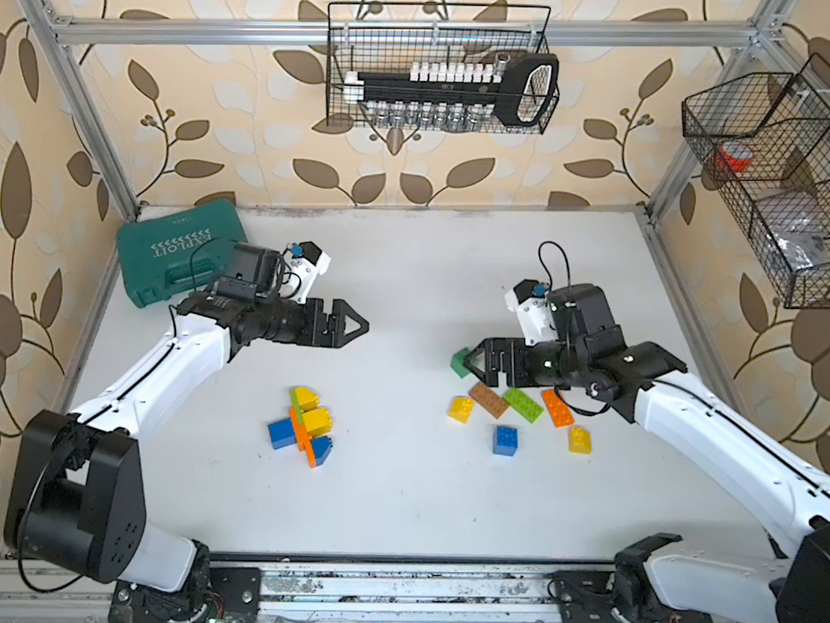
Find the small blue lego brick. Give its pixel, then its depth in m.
(282, 433), 0.882 m
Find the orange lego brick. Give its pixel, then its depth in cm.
(305, 439), 87.4 cm
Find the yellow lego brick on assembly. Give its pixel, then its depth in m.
(318, 421), 0.896 m
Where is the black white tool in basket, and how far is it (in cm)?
(524, 88), 84.8 cm
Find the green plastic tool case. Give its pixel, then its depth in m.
(165, 258), 1.089 m
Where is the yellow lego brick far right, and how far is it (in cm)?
(580, 439), 87.4 cm
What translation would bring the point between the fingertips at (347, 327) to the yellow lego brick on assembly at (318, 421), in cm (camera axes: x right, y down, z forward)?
-4.9, 16.0, 5.7
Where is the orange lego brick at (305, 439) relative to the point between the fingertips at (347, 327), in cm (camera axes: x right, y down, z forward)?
-6.8, 18.2, 3.6
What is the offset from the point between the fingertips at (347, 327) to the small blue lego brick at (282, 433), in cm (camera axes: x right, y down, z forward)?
-10.5, 17.5, 4.3
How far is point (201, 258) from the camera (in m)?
1.081
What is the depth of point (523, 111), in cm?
86.0
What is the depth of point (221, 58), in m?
0.986
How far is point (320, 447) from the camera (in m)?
0.874
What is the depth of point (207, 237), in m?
1.111
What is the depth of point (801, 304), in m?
0.870
